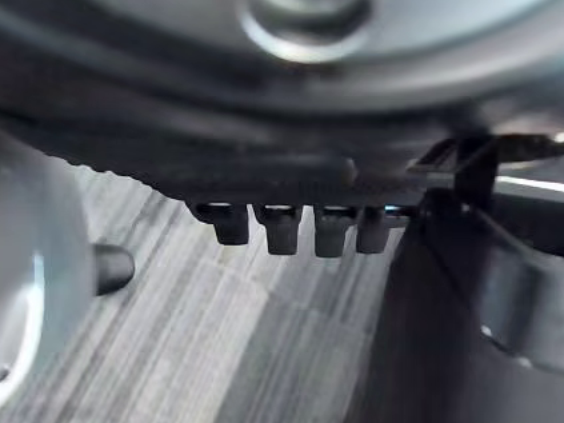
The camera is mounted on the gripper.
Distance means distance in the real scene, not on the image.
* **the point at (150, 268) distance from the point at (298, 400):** 29.4 centimeters
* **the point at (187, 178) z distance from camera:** 7.4 centimeters
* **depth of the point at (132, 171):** 7.4 centimeters
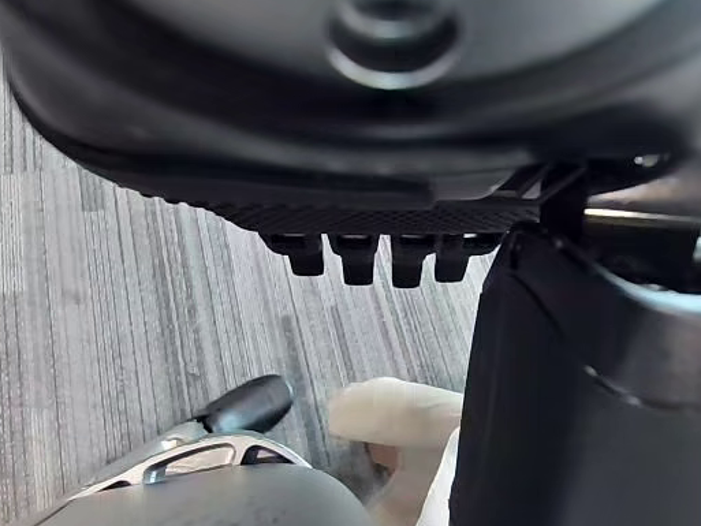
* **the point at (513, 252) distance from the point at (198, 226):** 60.0 centimeters
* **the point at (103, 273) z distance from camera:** 57.5 centimeters
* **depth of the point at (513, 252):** 6.1 centimeters
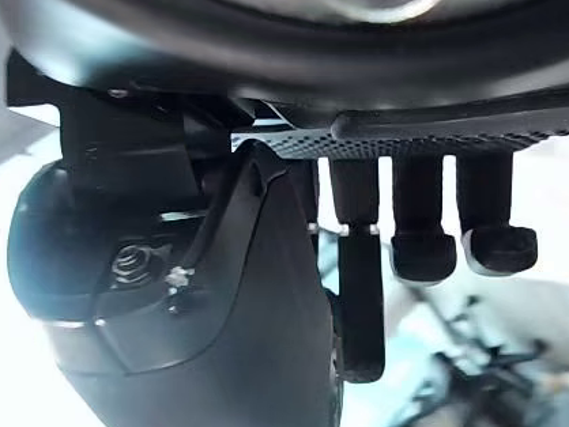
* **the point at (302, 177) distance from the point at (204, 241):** 5.9 centimeters
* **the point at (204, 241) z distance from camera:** 5.5 centimeters
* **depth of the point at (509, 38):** 4.3 centimeters
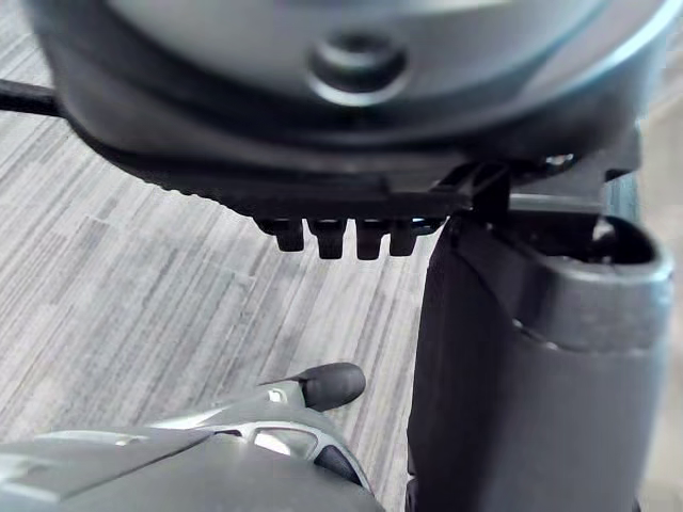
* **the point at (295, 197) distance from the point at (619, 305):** 5.5 centimeters
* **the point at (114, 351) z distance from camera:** 49.8 centimeters
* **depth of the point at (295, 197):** 6.4 centimeters
